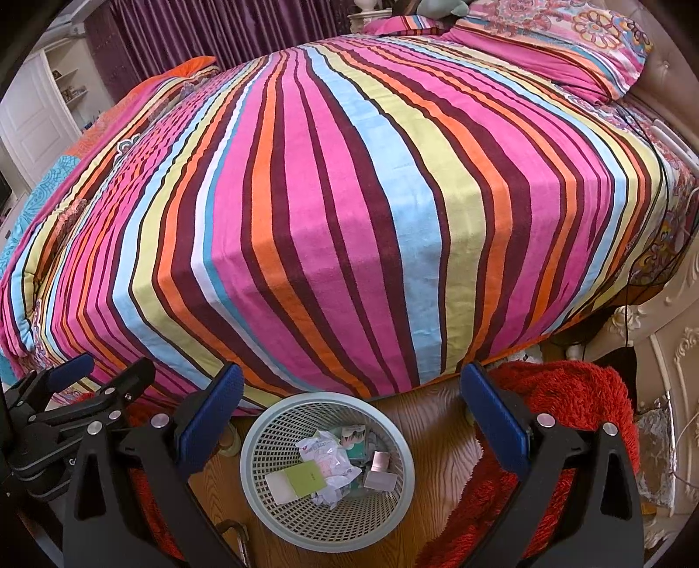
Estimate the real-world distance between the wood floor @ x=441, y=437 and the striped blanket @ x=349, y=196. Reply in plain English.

Straight-line distance, the wood floor @ x=441, y=437 to the striped blanket @ x=349, y=196: 0.527 meters.

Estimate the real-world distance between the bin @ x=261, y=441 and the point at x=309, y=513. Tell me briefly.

Straight-line distance, the bin @ x=261, y=441 to the point at x=309, y=513: 0.161 meters.

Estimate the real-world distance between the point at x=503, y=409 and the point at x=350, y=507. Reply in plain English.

Straight-line distance, the point at x=503, y=409 to the point at x=350, y=507: 0.484 meters.

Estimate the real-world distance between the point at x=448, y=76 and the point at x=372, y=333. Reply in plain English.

Straight-line distance, the point at x=448, y=76 to the point at x=372, y=333: 0.387 meters.

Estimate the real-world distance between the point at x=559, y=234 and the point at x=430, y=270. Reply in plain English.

Straight-line distance, the point at x=559, y=234 to the point at x=430, y=270: 0.137 meters.

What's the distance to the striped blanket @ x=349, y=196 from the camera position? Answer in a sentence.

From where the picture was taken, the striped blanket @ x=349, y=196 is about 0.178 meters away.

